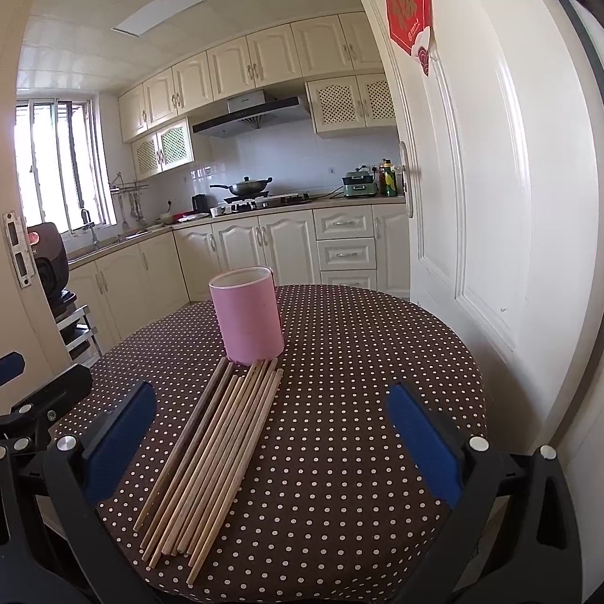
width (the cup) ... 7.1 cm
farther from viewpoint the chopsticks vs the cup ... the cup
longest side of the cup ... 11.6 cm
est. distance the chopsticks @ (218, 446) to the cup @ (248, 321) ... 14.2 cm
